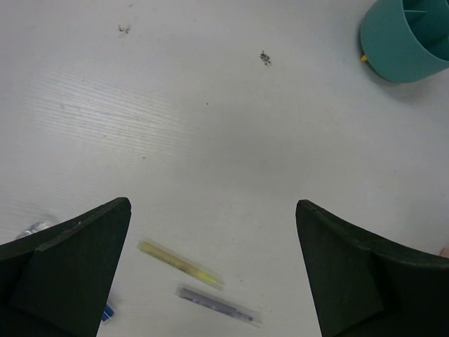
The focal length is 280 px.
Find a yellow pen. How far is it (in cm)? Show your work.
Pixel: (149, 247)
Edges: (139, 242), (222, 284)
Span in pixels = sqrt((222 - 139)^2 + (284 - 242)^2) = 93 px
True span ≈ 11.8 cm
Depth = focal length * true span / span in pixels = 280 * 11.8 / 93 = 35.5 cm
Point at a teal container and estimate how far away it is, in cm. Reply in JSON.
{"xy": [393, 50], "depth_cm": 39.0}
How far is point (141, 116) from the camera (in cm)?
34.6
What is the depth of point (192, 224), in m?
0.35
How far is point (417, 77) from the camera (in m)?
0.42
